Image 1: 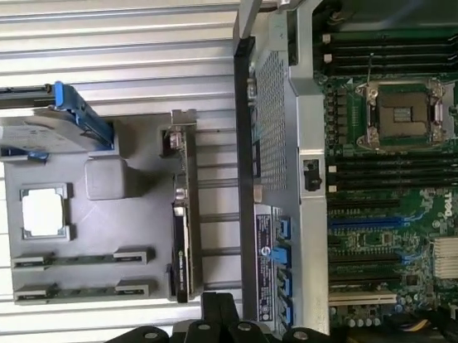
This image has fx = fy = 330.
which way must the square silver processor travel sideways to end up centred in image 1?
right
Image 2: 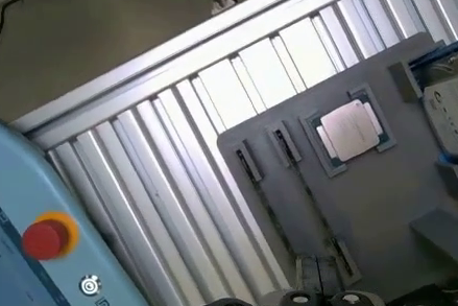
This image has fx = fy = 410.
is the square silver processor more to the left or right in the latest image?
right
